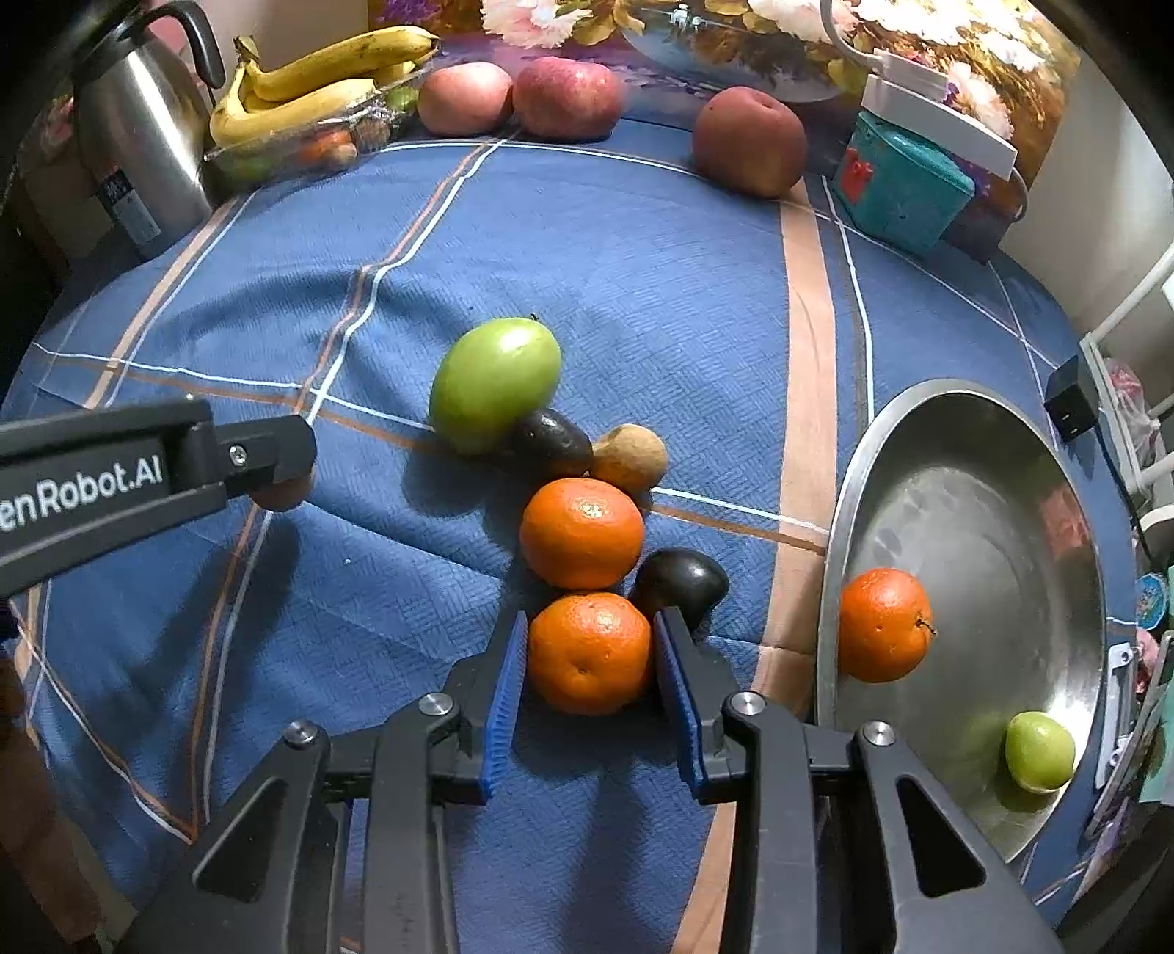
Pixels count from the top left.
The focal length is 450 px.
Q: To get to the steel bowl at (955, 492), must the small brown fruit at (629, 455) move right or left in the picture?
A) left
B) right
A: B) right
Q: When the green fruit at (499, 372) is moved to the steel bowl at (955, 492), does it go right or left in the photo?
A) left
B) right
A: B) right
Q: In this photo, which way must the teal box at (902, 190) travel vertically to reach the small brown fruit at (629, 455): up or down?
A) down
B) up
A: A) down
